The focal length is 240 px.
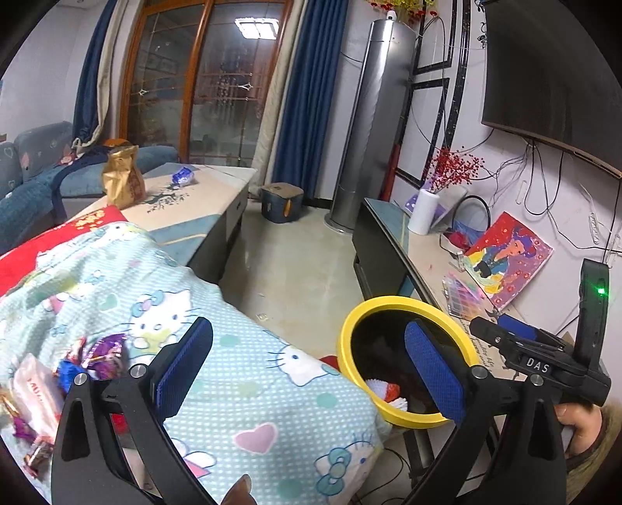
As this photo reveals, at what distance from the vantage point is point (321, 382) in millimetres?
223

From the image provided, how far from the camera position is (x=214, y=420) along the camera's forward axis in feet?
0.520

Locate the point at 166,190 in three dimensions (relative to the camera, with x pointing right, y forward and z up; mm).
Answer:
(-682, 965, 310)

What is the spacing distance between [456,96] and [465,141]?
0.323m

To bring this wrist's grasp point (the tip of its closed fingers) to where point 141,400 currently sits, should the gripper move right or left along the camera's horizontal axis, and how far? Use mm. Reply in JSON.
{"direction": "left", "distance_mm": 49}

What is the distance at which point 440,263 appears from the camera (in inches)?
30.78

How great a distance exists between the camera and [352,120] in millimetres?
1531

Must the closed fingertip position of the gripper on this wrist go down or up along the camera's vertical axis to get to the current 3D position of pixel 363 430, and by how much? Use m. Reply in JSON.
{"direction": "down", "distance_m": 0.133}

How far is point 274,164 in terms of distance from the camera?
1879mm

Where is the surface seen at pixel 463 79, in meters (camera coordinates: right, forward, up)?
(0.863, 0.846, 0.987)

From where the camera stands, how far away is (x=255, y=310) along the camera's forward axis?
1036 millimetres

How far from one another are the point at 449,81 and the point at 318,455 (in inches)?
67.03

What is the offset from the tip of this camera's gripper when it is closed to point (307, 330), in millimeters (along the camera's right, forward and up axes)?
(-9, 864, -290)

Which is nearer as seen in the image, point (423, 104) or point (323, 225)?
point (423, 104)

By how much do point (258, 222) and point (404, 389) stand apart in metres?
1.535

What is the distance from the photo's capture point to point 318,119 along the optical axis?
5.616 feet

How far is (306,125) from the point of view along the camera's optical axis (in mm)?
1699

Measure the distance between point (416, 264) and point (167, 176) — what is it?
1.324 m

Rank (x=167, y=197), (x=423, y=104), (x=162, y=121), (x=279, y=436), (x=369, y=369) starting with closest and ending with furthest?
(x=279, y=436)
(x=369, y=369)
(x=167, y=197)
(x=423, y=104)
(x=162, y=121)

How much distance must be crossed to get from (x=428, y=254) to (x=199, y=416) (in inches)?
34.86

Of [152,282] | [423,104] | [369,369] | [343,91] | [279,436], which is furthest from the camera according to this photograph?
[343,91]

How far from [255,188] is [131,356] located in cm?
191.5

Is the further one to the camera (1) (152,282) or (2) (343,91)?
(2) (343,91)

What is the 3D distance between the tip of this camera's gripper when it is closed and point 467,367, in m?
0.087

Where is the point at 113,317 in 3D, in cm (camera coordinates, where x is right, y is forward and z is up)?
(-23.9, 21.1, -7.5)

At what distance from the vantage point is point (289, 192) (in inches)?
68.67

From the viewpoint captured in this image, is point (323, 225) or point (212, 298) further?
point (323, 225)
